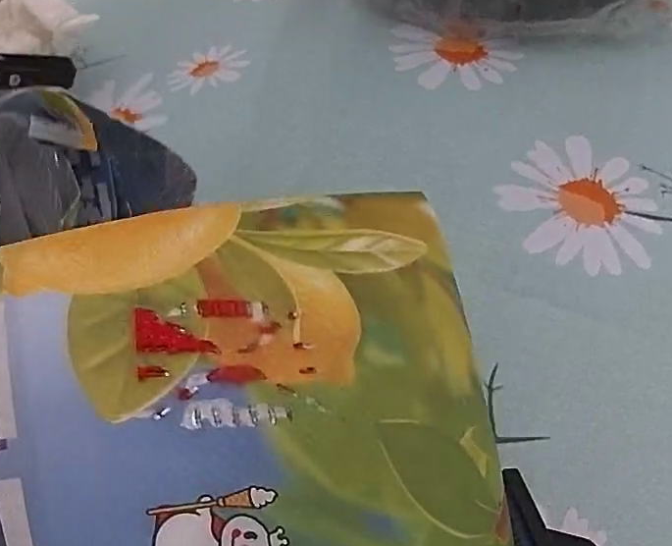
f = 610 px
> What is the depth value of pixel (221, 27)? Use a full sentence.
Seen from the camera, pixel (221, 27) lies at a depth of 28.7 cm.
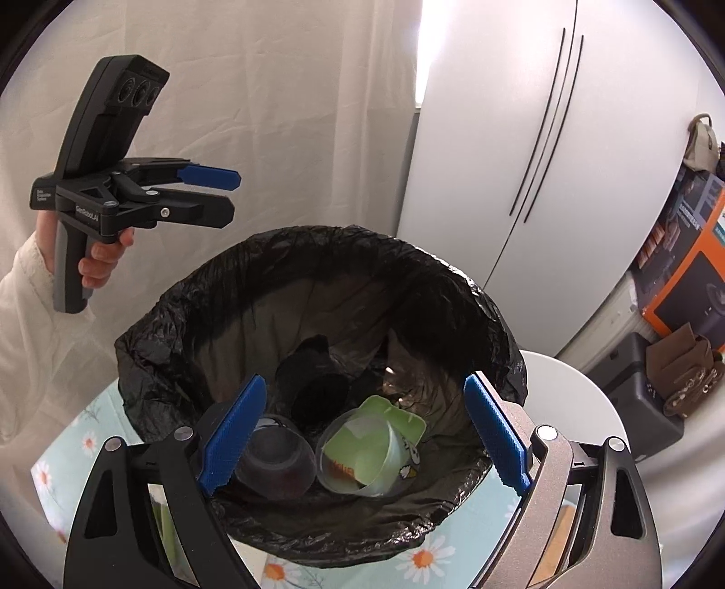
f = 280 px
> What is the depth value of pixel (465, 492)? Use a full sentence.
Seen from the camera, pixel (465, 492) lies at a depth of 11.4 cm.
